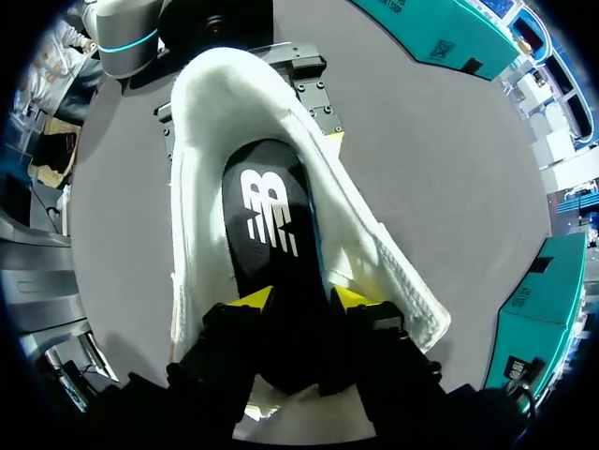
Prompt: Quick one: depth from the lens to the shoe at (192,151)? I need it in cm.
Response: It's roughly 8.3 cm from the lens.

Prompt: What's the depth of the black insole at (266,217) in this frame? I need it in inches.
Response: I'd estimate 4.8 in.

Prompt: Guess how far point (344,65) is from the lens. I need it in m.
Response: Estimated at 0.190 m.

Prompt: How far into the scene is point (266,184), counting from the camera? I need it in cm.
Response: I'd say 12.2 cm.

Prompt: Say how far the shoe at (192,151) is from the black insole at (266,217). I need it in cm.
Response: Estimated: 5.9 cm.

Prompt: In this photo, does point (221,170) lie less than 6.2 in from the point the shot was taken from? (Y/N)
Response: Y

